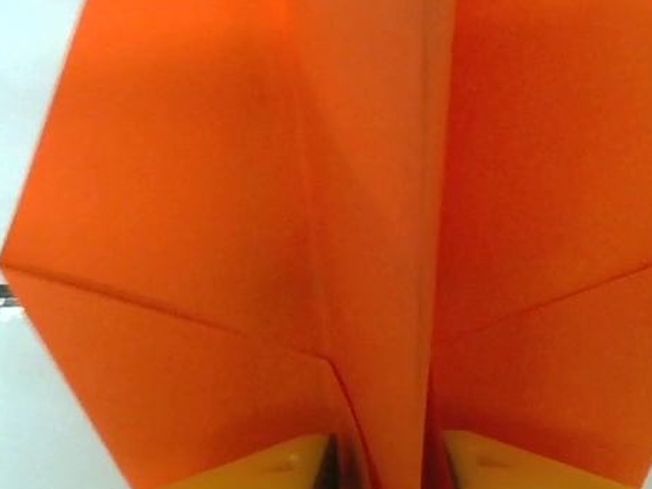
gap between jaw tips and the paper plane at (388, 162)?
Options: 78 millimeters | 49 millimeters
49 millimeters
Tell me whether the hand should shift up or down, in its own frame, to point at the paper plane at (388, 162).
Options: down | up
up
